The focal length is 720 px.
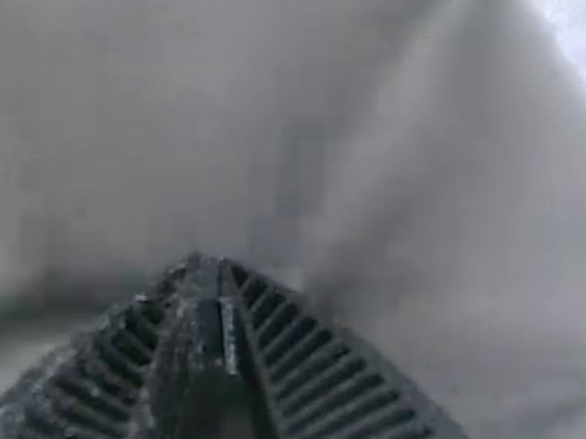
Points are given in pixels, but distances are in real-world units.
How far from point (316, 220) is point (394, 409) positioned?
1.99 inches

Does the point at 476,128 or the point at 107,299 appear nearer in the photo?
the point at 107,299

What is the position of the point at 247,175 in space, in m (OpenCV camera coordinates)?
(-0.008, -0.008, 0.129)

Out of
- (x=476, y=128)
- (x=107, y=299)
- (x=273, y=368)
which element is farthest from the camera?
(x=476, y=128)

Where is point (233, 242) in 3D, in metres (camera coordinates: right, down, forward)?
(-0.011, 0.004, 0.131)

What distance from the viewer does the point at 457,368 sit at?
14.8 centimetres

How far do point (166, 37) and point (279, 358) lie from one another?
5.5cm

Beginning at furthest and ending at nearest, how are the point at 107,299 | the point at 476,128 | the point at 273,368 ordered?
the point at 476,128, the point at 107,299, the point at 273,368

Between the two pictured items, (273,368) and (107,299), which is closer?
(273,368)

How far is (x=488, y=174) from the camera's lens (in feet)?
0.478

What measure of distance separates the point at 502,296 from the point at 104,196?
82 millimetres

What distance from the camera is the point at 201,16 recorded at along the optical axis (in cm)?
11.9

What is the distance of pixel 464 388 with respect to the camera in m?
0.149

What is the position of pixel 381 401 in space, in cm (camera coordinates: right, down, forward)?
(1.1, 2.3, 9.5)

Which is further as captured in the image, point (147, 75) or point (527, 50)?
point (527, 50)

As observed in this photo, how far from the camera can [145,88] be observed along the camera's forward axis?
11.7 centimetres

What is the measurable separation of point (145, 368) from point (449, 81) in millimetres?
80

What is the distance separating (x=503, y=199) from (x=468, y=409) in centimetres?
4.3

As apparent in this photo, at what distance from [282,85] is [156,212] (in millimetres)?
32

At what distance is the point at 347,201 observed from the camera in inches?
5.40

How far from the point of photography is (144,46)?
0.116 m

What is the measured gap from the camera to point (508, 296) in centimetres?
15.1

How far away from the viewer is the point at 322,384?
9.8 cm
